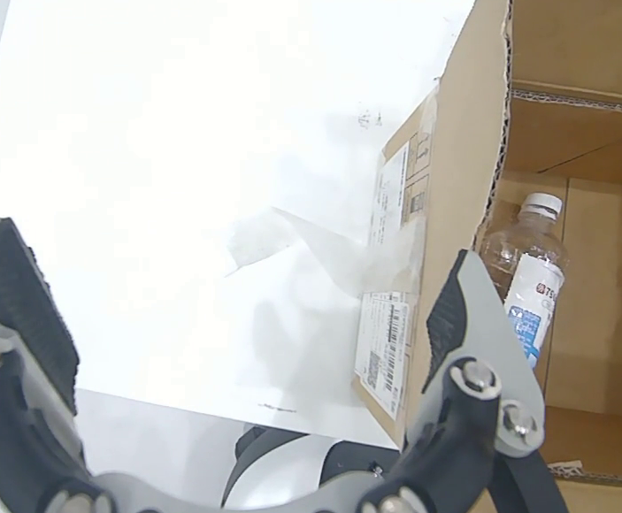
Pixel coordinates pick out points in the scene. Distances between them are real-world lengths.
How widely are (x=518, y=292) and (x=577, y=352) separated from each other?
0.122 meters

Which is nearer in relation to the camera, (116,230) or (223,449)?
(116,230)

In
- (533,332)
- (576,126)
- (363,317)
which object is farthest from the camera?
(363,317)

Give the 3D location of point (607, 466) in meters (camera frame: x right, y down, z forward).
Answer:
(0.188, 0.134, 0.294)

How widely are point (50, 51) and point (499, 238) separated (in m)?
0.488

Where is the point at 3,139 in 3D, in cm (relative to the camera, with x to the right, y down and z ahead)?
(-32.2, -12.2, 38.9)

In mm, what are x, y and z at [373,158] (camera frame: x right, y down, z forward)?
(62, -97, 431)

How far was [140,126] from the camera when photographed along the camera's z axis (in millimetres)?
406

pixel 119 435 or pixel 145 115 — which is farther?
pixel 119 435

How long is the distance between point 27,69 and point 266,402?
1.402 ft

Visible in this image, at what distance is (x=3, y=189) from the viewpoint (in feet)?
1.273

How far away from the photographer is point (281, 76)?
0.423 meters

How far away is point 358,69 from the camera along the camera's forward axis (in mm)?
431

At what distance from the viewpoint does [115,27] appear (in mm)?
405

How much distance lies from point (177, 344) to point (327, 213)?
196 mm

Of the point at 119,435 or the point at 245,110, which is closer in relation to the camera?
the point at 245,110

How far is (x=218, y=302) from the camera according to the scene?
0.411 metres

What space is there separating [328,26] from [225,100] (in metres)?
0.132

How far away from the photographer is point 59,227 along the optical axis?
1.294ft

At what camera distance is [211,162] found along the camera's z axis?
0.414m

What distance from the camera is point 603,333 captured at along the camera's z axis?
1.451 feet

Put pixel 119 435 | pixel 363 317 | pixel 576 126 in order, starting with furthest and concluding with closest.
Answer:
pixel 119 435 > pixel 363 317 > pixel 576 126

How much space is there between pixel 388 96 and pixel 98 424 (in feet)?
3.201
